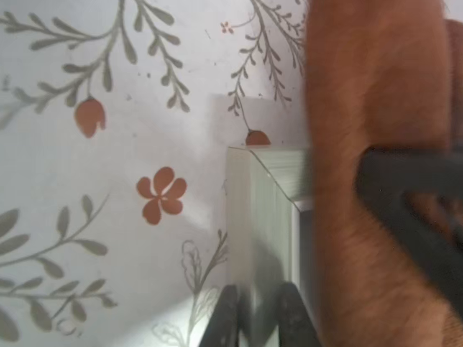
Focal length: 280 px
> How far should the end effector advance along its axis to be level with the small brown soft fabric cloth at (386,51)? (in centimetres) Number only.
3.2
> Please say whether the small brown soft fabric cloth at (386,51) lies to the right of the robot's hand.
Yes
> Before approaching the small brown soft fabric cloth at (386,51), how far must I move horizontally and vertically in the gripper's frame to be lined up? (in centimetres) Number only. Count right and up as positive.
4.0, 7.1
